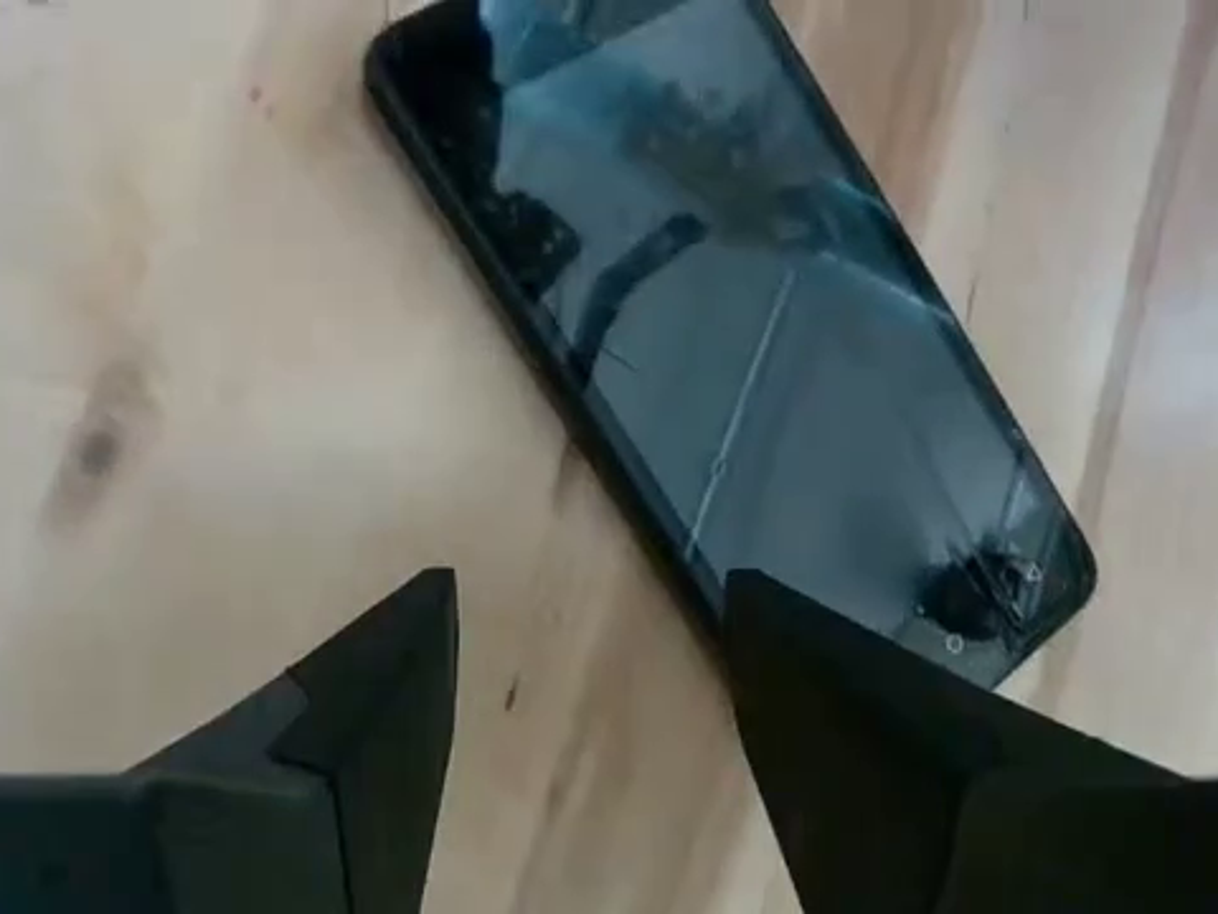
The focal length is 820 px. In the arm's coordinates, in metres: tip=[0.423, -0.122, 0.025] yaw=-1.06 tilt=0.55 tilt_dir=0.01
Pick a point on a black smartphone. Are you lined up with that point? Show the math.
Black smartphone: at (732, 318)
Spot straight below the gripper: (528, 600)
Error right in the image ~ 0.039 m
Error up in the image ~ 0.051 m
Image right, in the arm's axes = (cos(yaw), sin(yaw)) = (cos(-1.06), sin(-1.06)) = (0.489, -0.872)
Image up, in the arm's axes = (-sin(yaw), cos(yaw)) = (0.872, 0.489)
Move = error right * image right + error up * image up = 0.039 * (0.489, -0.872) + 0.051 * (0.872, 0.489) = (0.064, -0.009) m
Goal = tip + move = (0.423, -0.122) + (0.064, -0.009) = (0.487, -0.131) m
Distance to move = sqrt(0.064**2 + (-0.009)**2) = 0.065 m
Lined up (within 0.02 m)? 0.065 >= 0.02, so no
